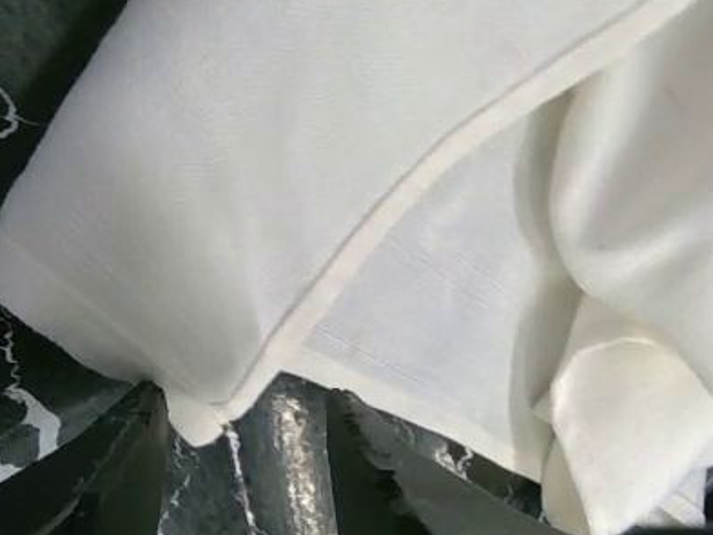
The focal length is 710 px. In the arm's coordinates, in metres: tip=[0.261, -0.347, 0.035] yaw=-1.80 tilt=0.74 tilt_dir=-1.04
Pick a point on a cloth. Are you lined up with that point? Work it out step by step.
Cloth: pixel (461, 149)
Going straight down, the gripper lands at: (212, 377)
Gap right in the image ≈ 0.076 m
Gap up in the image ≈ 0.047 m
Image right, in the arm's axes = (cos(yaw), sin(yaw)) = (cos(-1.80), sin(-1.80)) = (-0.227, -0.974)
Image up, in the arm's axes = (-sin(yaw), cos(yaw)) = (0.974, -0.227)
Move = gap right × image right + gap up × image up = 0.076 × (-0.227, -0.974) + 0.047 × (0.974, -0.227) = (0.029, -0.085) m
Goal = tip + move = (0.261, -0.347) + (0.029, -0.085) = (0.290, -0.432) m
Distance to move = √(0.029² + (-0.085)²) = 0.090 m
Lined up (within 0.02 m)? 0.090 ≥ 0.02, so no
